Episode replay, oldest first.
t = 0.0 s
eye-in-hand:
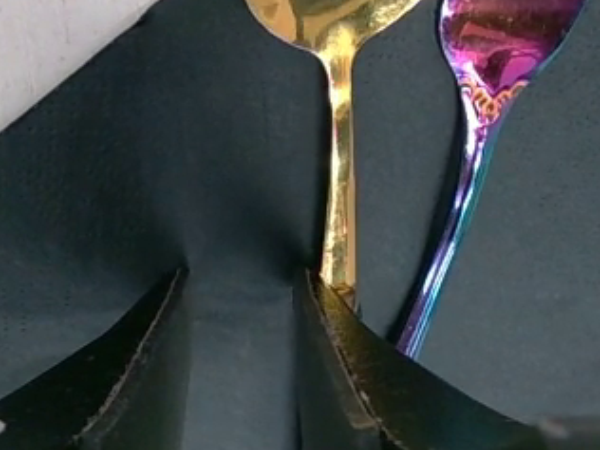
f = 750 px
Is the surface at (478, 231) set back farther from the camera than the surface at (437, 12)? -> yes
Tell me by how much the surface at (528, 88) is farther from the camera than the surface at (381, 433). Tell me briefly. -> Estimated 6.8 centimeters.
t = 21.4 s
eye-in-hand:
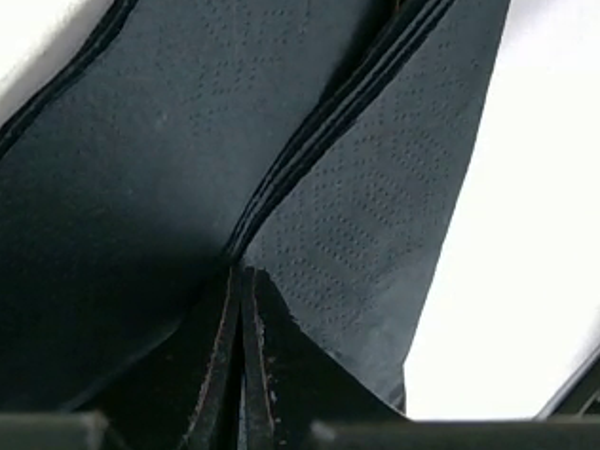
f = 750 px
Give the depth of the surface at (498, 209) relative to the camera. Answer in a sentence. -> It's about 24.1 centimeters away.
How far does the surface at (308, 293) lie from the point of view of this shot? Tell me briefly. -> About 15.9 centimeters.
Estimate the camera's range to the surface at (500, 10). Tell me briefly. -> 15.8 centimeters, roughly.
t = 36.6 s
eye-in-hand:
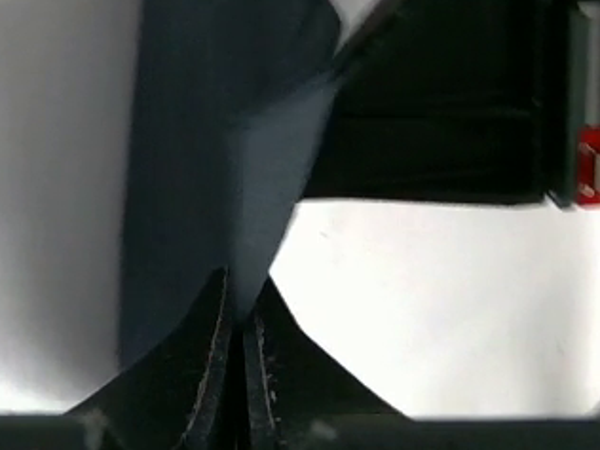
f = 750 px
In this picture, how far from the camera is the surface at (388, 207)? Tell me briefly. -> 30.1 centimeters.
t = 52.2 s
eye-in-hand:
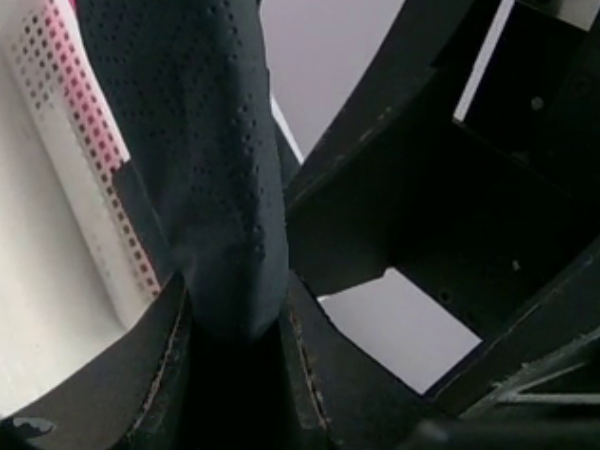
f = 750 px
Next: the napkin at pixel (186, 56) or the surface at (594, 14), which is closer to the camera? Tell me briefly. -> Closer: the napkin at pixel (186, 56)
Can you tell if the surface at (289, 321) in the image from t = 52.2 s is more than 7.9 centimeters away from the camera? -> yes
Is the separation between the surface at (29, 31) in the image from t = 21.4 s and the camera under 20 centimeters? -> yes
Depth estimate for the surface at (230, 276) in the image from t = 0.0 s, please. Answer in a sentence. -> It's 15.1 centimeters away.
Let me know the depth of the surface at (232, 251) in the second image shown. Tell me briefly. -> Looks like 13.8 centimeters.
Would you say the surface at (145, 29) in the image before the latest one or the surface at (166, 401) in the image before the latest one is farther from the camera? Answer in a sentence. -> The surface at (145, 29) in the image before the latest one is further away.
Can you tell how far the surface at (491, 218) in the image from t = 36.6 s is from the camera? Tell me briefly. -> About 37.9 centimeters from the camera.
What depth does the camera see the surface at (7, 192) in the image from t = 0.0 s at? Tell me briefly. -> Estimated at 12.7 centimeters.
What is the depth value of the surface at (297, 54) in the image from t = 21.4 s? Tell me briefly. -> Roughly 12.5 centimeters from the viewpoint.
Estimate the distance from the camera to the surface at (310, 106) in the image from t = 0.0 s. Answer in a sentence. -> The surface at (310, 106) in the image from t = 0.0 s sits about 13.2 centimeters away.
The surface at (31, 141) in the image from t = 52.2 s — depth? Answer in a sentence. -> I'd estimate 58.3 centimeters.
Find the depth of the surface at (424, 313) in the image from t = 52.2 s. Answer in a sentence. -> I'd estimate 84.8 centimeters.
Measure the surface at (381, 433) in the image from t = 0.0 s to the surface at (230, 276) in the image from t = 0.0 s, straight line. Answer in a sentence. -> That's roughly 8.2 centimeters.
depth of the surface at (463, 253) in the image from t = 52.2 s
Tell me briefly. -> 21.3 centimeters from the camera.
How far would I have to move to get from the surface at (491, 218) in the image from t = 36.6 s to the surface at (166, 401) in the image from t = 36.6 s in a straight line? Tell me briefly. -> Around 31.6 centimeters, point to point.
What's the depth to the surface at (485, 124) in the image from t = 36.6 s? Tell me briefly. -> About 19.5 centimeters.
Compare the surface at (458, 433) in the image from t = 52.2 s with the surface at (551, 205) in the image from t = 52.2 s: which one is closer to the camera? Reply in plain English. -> The surface at (458, 433) in the image from t = 52.2 s, it seems.
